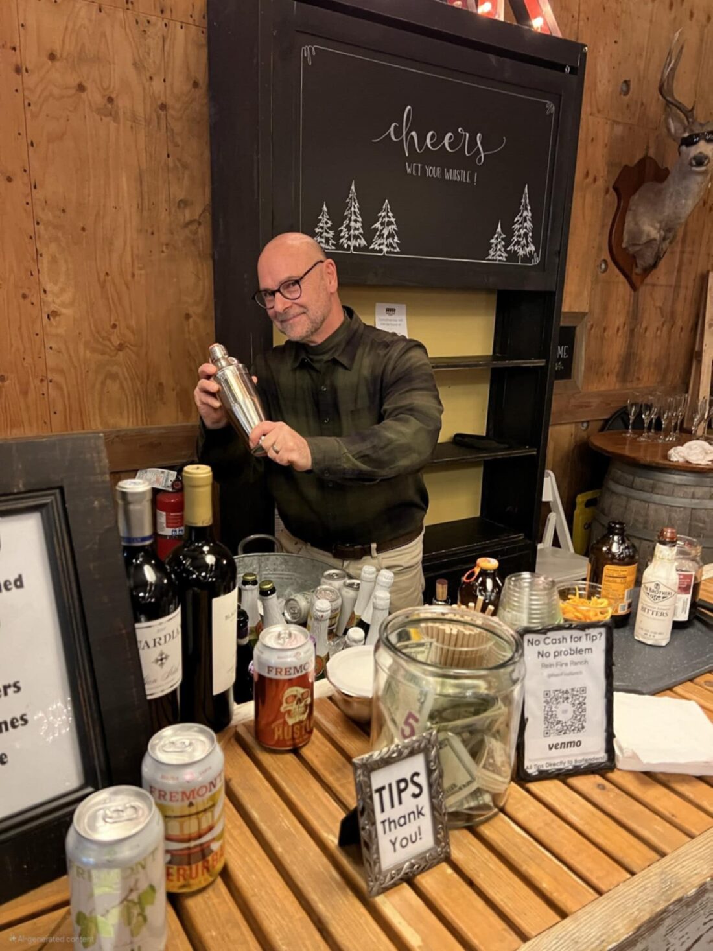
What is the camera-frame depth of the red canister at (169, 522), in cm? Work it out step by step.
Edges: (163, 491), (165, 560)
Actual size across the view ≈ 11.1 cm
Size in pixels = sqrt((165 - 163)^2 + (560 - 491)^2) = 69 px
Focal length ≈ 680 px
Distance from the camera = focal length * actual size / size in pixels = 680 * 11.1 / 69 = 109.4 cm
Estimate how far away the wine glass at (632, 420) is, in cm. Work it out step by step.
Edges: (635, 400), (627, 435)
Actual size across the view ≈ 19.1 cm
Size in pixels = sqrt((635 - 627)^2 + (435 - 400)^2) = 36 px
Distance from the camera = focal length * actual size / size in pixels = 680 * 19.1 / 36 = 360.8 cm
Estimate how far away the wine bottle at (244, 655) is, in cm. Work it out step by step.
Edges: (244, 610), (243, 703)
Actual size across the view ≈ 15.8 cm
Size in pixels = sqrt((244 - 243)^2 + (703 - 610)^2) = 93 px
Distance from the camera = focal length * actual size / size in pixels = 680 * 15.8 / 93 = 115.5 cm
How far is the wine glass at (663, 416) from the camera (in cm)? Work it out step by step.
Edges: (666, 396), (660, 440)
Actual size across the view ≈ 22.3 cm
Size in pixels = sqrt((666 - 660)^2 + (440 - 396)^2) = 44 px
Distance from the camera = focal length * actual size / size in pixels = 680 * 22.3 / 44 = 344.6 cm
